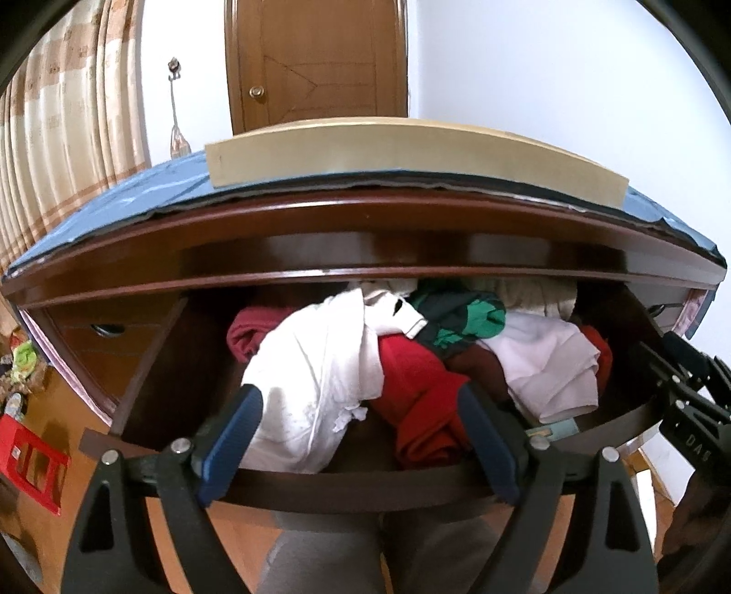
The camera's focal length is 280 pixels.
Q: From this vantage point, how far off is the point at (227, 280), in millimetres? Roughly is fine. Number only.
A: 138
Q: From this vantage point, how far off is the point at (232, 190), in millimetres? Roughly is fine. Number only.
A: 120
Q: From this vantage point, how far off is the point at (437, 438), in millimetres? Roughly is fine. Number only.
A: 109
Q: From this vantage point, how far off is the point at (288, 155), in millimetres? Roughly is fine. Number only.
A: 122
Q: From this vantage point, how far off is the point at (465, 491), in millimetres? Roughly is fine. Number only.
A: 68
